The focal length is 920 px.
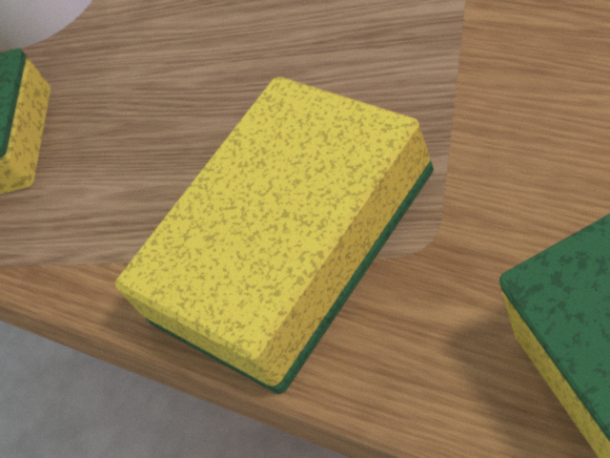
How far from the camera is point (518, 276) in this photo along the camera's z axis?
0.286 meters

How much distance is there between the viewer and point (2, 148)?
416 mm

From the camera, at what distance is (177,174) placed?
0.412 m

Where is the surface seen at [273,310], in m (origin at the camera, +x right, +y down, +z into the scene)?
(-0.011, 0.028, 0.317)

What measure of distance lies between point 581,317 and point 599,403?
0.027 metres

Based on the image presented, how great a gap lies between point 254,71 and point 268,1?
47 millimetres

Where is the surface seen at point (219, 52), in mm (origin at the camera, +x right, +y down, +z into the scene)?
(-41, -86, 449)

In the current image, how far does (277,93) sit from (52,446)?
0.944 metres

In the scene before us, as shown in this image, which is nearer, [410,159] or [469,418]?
[469,418]

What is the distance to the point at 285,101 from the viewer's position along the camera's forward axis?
37.1 centimetres

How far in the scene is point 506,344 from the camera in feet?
1.040

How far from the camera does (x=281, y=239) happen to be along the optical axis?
13.10 inches

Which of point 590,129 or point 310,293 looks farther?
point 590,129

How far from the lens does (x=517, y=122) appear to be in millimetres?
369

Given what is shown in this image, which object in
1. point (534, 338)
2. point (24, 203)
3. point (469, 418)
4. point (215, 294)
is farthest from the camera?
point (24, 203)

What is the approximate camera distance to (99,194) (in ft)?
1.379

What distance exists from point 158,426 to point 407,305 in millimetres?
885

